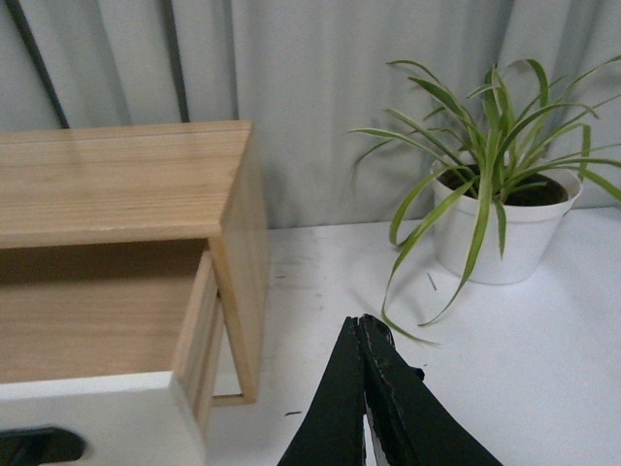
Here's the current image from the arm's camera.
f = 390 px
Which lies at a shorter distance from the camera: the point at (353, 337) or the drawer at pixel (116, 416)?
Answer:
The point at (353, 337).
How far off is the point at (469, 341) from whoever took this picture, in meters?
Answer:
0.449 meters.
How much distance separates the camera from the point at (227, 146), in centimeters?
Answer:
41.0 centimeters.
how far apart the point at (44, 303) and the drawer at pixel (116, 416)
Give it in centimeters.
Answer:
20.1 centimeters.
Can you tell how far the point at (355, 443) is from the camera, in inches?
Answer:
2.4 inches.
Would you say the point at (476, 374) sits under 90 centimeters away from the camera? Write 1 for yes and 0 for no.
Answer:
1
